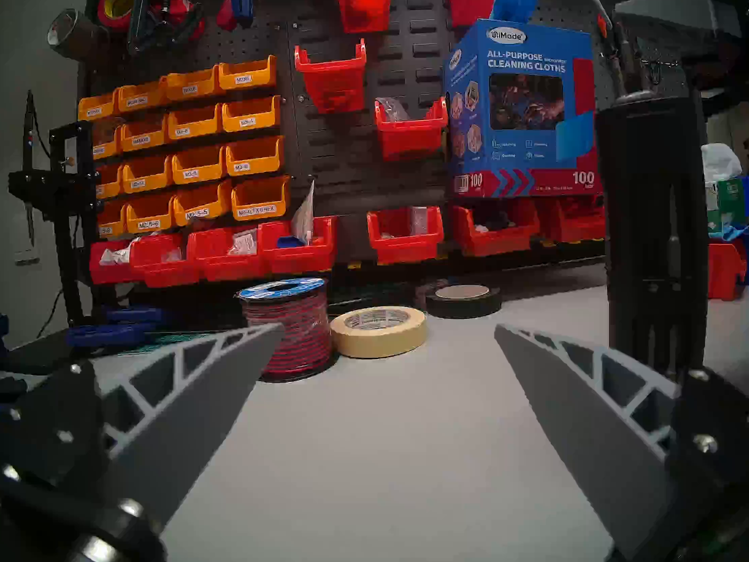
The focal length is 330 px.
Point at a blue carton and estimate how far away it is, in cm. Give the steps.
Position in the image: (516, 81)
Endpoints: (515, 23), (526, 196)
Size in pixels = sqrt((526 - 515)^2 + (196 - 23)^2) = 173 px
Actual size: about 23.4 cm
Distance = focal length * actual size / size in pixels = 330 * 23.4 / 173 = 44.6 cm
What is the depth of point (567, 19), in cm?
62.6
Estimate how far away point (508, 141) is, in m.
0.425
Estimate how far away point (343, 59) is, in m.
0.612
